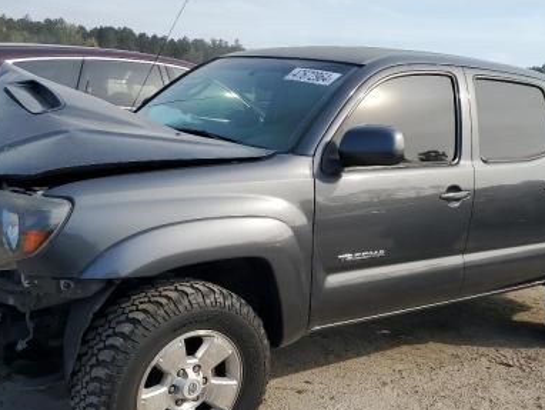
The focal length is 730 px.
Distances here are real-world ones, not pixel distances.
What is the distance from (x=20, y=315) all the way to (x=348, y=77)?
193 cm

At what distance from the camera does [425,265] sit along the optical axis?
394 cm

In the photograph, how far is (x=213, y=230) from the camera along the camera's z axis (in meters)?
3.05

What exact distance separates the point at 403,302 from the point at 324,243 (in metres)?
0.72

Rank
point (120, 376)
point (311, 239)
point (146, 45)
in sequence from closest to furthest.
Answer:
point (120, 376) < point (311, 239) < point (146, 45)

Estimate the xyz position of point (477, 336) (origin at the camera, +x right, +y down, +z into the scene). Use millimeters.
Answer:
(1474, 942, 5140)

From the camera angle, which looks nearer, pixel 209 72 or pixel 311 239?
pixel 311 239

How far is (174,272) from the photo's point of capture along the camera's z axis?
3.19 m

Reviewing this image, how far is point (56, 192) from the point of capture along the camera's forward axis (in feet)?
9.43

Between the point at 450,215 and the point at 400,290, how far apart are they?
0.52 metres

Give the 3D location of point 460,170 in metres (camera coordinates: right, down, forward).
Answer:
(1.05, -0.19, 4.05)

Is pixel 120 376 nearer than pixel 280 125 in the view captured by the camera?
Yes

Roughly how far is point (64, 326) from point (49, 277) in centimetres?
36

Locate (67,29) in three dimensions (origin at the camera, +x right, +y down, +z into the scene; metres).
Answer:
(-3.80, -3.25, 14.14)

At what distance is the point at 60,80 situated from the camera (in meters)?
7.27

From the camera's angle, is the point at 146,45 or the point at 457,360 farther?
the point at 146,45

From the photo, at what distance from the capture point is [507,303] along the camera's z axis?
238 inches

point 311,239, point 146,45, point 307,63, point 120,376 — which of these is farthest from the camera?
point 146,45

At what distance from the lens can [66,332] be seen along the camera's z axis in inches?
118

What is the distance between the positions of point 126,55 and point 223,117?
13.7ft

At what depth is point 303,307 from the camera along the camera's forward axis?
345 centimetres

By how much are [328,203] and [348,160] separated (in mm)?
222

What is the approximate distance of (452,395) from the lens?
4085 mm
